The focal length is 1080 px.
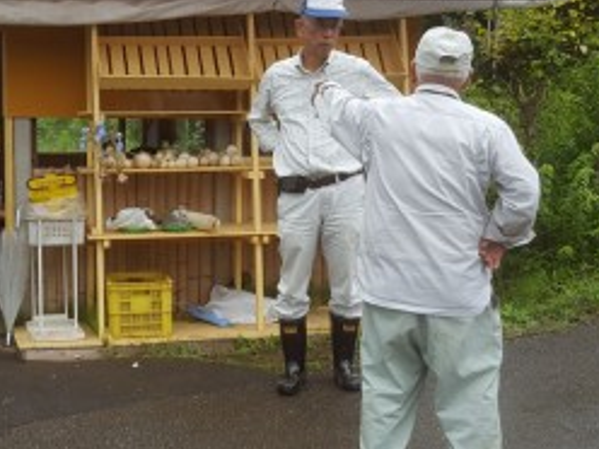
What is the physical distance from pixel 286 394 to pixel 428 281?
2.05 m

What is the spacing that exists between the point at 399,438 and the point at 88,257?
13.7 feet

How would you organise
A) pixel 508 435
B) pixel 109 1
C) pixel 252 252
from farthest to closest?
pixel 252 252, pixel 109 1, pixel 508 435

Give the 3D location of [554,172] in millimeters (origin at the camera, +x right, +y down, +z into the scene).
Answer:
(2150, -447, 9390)

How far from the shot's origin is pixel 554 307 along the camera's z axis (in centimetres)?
800

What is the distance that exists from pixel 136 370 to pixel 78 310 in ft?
4.72

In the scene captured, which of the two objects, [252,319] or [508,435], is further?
[252,319]

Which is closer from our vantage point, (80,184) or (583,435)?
(583,435)

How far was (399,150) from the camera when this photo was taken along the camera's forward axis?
448cm

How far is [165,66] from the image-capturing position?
7445 millimetres

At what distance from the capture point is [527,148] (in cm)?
984

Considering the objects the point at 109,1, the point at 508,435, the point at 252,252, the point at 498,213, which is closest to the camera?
the point at 498,213

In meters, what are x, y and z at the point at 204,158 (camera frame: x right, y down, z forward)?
(-0.70, -0.49, 7.85)

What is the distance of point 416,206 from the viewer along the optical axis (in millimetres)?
4452

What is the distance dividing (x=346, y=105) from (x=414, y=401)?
132 cm

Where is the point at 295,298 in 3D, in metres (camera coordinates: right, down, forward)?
(-0.03, 0.42, 6.23)

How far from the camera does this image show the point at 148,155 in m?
7.73

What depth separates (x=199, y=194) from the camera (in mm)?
8492

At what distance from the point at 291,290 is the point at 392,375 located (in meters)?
1.72

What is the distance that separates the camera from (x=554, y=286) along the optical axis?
28.0ft

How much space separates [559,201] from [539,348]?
2.23 meters

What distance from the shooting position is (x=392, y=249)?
14.8ft

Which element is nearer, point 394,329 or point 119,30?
point 394,329
